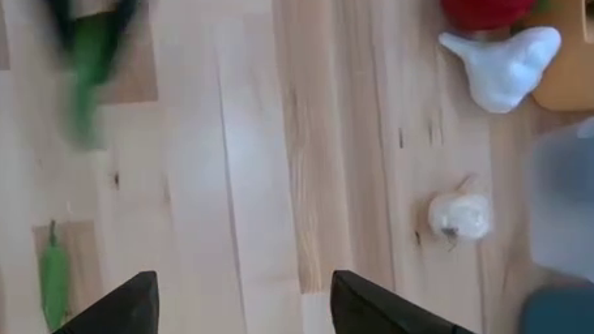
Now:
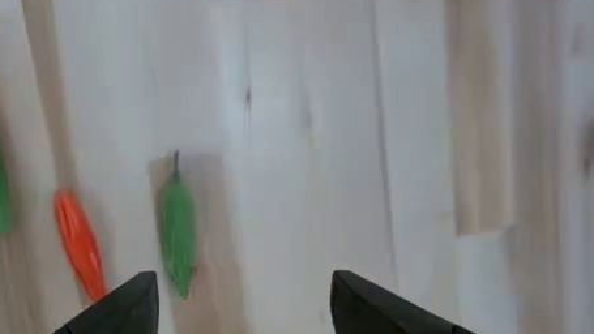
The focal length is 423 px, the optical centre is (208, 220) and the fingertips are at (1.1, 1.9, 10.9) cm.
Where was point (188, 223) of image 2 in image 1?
[63, 277]
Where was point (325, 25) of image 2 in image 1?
[183, 126]
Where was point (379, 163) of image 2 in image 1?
[228, 233]
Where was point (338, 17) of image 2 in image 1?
[194, 120]
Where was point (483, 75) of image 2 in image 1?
[320, 163]
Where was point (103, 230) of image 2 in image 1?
out of view
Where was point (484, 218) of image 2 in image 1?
[325, 279]
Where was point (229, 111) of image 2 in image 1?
[101, 191]
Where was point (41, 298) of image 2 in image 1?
out of view
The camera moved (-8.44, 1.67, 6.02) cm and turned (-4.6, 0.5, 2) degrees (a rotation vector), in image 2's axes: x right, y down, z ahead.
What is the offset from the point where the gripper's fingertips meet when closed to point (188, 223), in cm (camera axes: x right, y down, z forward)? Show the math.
Same point in image 1: (63, 277)
Lens distortion: small
Without the rotation = (63, 277) rotated by (4.6, -0.5, -2) degrees = (62, 248)
Disparity in x = 62 − 188 = -126 px
Pixels from centre = 62 − 208 = -146 px
Depth = (focal length × move right − pixels from centre × move ahead) / disparity = (423 × (-8.44) − (-146) × 6.02) / (-126) = (-3570.12 − (-878.92)) / (-126) = -2691.2 / (-126) = 21.4 cm
Right of the camera = (x − centre x) × depth / focal length = (188 − 208) × 21.4 / 423 = -1.0 cm
Down from the camera = (y − centre y) × depth / focal length = (223 − 220) × 21.4 / 423 = 0.2 cm
Offset = (right, down, depth) − fingertips = (-1.0, 0.2, 21.4) − (1.1, 1.9, 10.9) = (-2.1, -1.7, 10.5) cm
Between the fingers? no
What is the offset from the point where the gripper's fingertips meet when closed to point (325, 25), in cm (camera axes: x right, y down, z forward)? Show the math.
Same point in image 1: (183, 126)
Lens distortion: small
Without the rotation = (183, 126) rotated by (4.6, -0.5, -2) degrees = (175, 91)
Disparity in x = 175 − 325 = -150 px
Pixels from centre = 175 − 208 = -33 px
Depth = (focal length × move right − pixels from centre × move ahead) / disparity = (423 × (-8.44) − (-33) × 6.02) / (-150) = (-3570.12 − (-198.66)) / (-150) = -3371.46 / (-150) = 22.5 cm
Right of the camera = (x − centre x) × depth / focal length = (325 − 208) × 22.5 / 423 = 6.2 cm
Down from the camera = (y − centre y) × depth / focal length = (25 − 220) × 22.5 / 423 = -10.4 cm
Offset = (right, down, depth) − fingertips = (6.2, -10.4, 22.5) − (1.1, 1.9, 10.9) = (5.1, -12.3, 11.6) cm
Between the fingers? no
